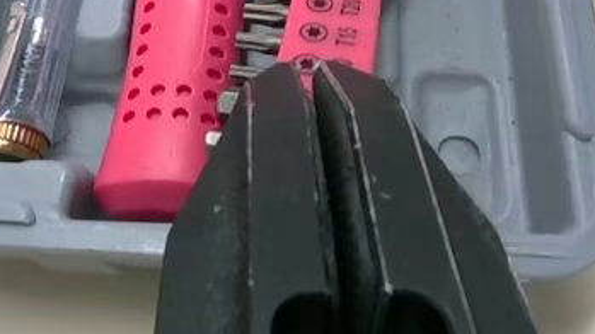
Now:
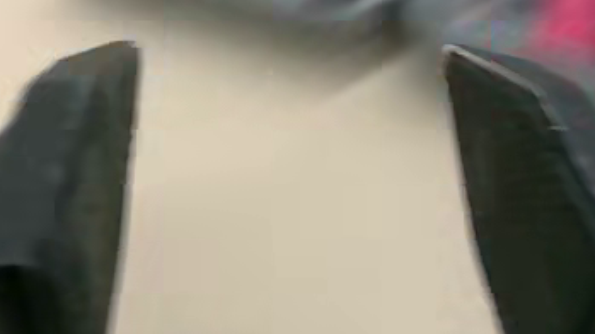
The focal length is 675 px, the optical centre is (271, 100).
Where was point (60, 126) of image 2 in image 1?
on the gripper
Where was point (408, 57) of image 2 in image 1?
out of view
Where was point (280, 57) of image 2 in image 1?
out of view
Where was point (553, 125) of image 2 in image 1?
on the gripper
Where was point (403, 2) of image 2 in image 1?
out of view
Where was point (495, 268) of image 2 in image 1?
on the gripper
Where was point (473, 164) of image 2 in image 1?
on the gripper
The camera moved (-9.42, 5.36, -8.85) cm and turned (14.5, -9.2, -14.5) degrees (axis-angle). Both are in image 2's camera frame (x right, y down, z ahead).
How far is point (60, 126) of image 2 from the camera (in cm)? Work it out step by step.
Match in image 1: it moves with the camera, so can't triangulate
Depth ≈ 6.9 cm
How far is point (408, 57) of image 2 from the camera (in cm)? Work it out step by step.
Match in image 1: out of view, so can't triangulate
Depth ≈ 20.2 cm
